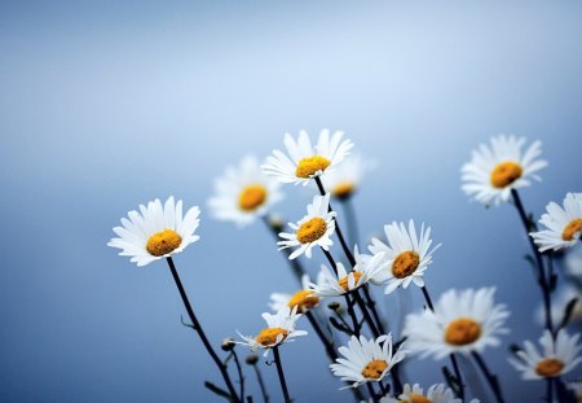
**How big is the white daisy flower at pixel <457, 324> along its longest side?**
0.043 m

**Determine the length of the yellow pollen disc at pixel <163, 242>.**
0.016 m

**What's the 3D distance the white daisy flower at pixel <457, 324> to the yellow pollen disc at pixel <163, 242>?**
0.135 m

